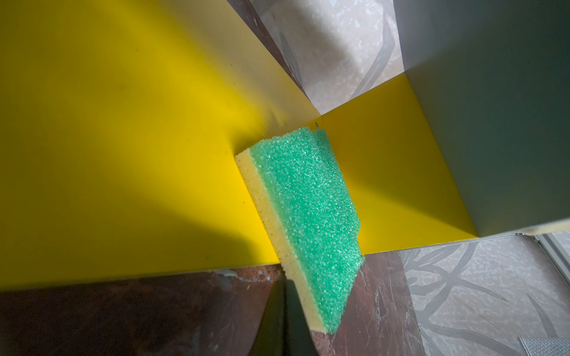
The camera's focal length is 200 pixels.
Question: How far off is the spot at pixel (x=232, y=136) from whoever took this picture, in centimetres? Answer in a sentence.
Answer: It's roughly 12.6 centimetres from the lens.

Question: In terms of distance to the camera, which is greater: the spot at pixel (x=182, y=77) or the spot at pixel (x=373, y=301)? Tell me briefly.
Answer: The spot at pixel (x=373, y=301), I'd say.

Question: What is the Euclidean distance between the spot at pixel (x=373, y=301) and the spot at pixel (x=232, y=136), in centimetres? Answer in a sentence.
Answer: They're about 30.7 centimetres apart.

